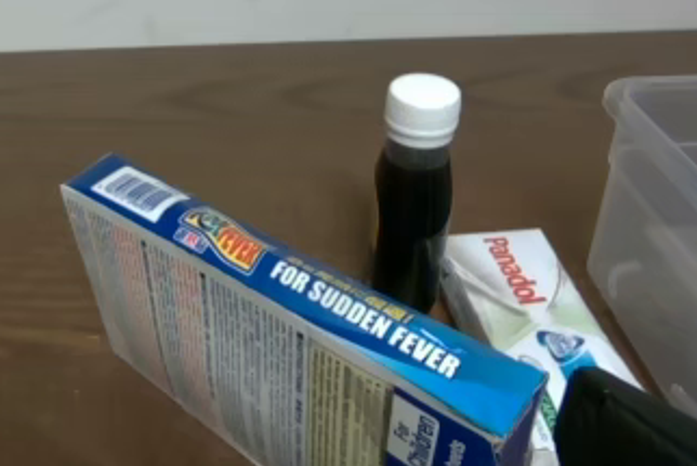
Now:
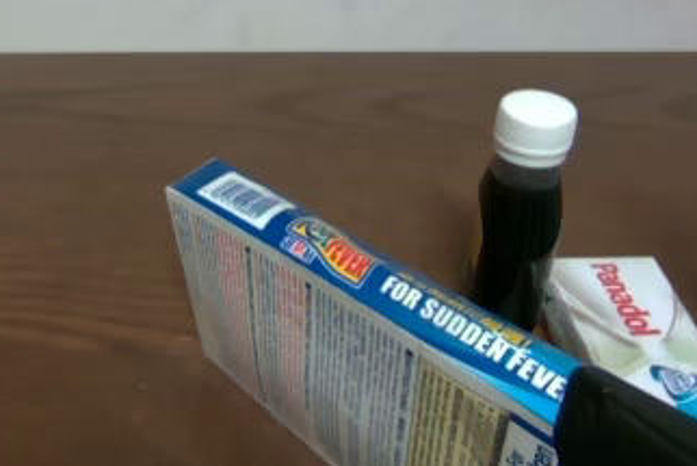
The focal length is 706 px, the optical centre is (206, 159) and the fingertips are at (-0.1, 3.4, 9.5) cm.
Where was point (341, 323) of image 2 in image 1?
[236, 311]
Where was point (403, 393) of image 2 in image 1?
[298, 375]
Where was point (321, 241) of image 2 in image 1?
[213, 231]
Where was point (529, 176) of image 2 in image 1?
[420, 157]
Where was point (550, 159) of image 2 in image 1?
[438, 139]
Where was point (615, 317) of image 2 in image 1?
[505, 288]
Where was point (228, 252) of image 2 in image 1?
[125, 247]
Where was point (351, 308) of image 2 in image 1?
[244, 295]
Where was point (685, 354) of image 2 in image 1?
[567, 318]
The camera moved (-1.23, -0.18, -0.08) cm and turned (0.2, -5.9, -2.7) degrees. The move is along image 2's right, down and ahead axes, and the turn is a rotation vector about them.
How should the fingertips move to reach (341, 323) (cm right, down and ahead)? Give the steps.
In image 1: (236, 311)
Lens distortion: small
With the camera's turn undone = (236, 311) rotated by (-0.2, 5.9, 2.7) degrees = (302, 318)
Shift in x = 302 - 341 = -39 px
Pixels from centre = 302 - 206 = 96 px
Depth = (focal length * move right - pixels from centre * move ahead) / shift = (706 * (-1.23) - 96 * (-0.08)) / (-39) = (-868.38 - (-7.68)) / (-39) = -860.7 / (-39) = 22.1 cm
Right of the camera = (x - centre x) * depth / focal length = (341 - 206) * 22.1 / 706 = 4.2 cm
Down from the camera = (y - centre y) * depth / focal length = (323 - 159) * 22.1 / 706 = 5.1 cm
Offset = (right, down, depth) - fingertips = (4.2, 5.1, 22.1) - (-0.1, 3.4, 9.5) = (4.3, 1.7, 12.6) cm
Is that point where the fingertips would close? no
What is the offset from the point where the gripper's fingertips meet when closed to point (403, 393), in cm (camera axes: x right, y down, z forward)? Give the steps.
In image 1: (298, 375)
Lens distortion: small
With the camera's turn undone = (298, 375) rotated by (-0.2, 5.9, 2.7) degrees = (363, 388)
Shift in x = 363 - 403 = -40 px
Pixels from centre = 363 - 206 = 157 px
Depth = (focal length * move right - pixels from centre * move ahead) / shift = (706 * (-1.23) - 157 * (-0.08)) / (-40) = (-868.38 - (-12.56)) / (-40) = -855.82 / (-40) = 21.4 cm
Right of the camera = (x - centre x) * depth / focal length = (403 - 206) * 21.4 / 706 = 6.0 cm
Down from the camera = (y - centre y) * depth / focal length = (393 - 159) * 21.4 / 706 = 7.1 cm
Offset = (right, down, depth) - fingertips = (6.0, 7.1, 21.4) - (-0.1, 3.4, 9.5) = (6.1, 3.7, 11.9) cm
Is that point where the fingertips would close? no
